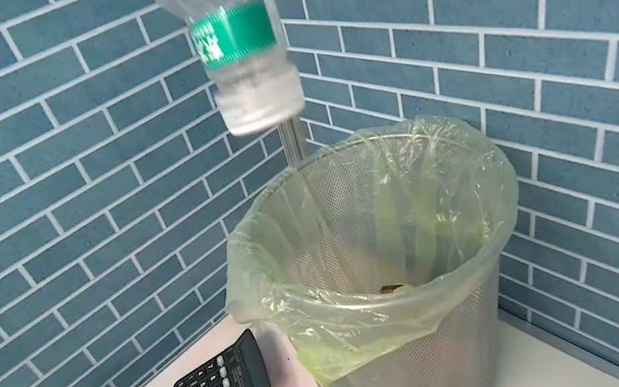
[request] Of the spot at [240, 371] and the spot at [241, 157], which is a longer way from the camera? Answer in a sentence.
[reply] The spot at [241, 157] is further away.
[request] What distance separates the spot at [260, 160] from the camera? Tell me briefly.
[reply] Roughly 0.834 m from the viewpoint.
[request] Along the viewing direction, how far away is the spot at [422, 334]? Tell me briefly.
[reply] Around 0.366 m.
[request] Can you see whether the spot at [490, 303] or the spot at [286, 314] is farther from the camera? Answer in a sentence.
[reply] The spot at [490, 303] is the more distant one.
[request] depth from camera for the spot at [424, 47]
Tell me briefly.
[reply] Around 0.552 m.
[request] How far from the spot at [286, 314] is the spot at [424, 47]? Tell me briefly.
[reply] Just about 0.357 m.
